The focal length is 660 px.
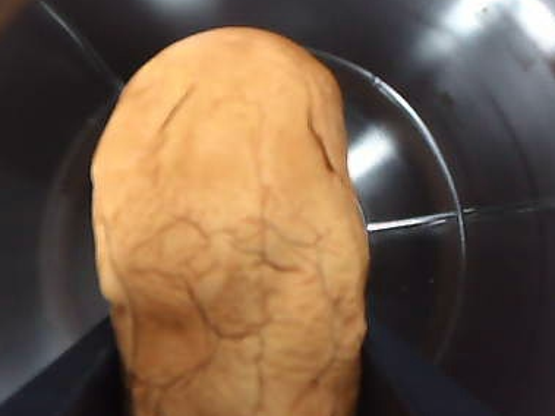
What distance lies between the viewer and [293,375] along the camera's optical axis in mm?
98

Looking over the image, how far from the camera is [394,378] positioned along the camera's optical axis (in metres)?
0.095

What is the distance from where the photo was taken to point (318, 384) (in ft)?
0.328

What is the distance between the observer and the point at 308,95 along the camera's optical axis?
0.106 meters

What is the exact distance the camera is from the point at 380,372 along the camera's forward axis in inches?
3.87

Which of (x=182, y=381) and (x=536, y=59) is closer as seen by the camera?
(x=182, y=381)

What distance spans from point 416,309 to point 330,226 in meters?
0.109

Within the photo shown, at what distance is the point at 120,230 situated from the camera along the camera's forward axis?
9.6 centimetres

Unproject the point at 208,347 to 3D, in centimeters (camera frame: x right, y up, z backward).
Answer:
(-1.0, -2.0, -9.5)

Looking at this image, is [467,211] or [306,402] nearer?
[306,402]

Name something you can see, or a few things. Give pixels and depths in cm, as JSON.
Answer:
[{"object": "potato", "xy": [230, 281], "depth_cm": 9.4}]

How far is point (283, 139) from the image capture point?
10.0cm

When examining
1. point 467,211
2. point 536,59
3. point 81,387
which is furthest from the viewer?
point 467,211

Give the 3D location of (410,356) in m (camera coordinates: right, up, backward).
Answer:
(0.020, -0.022, -0.103)

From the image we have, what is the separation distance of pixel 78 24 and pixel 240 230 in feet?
0.273

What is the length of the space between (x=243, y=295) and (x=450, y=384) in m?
0.031

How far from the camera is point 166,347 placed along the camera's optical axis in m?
0.097
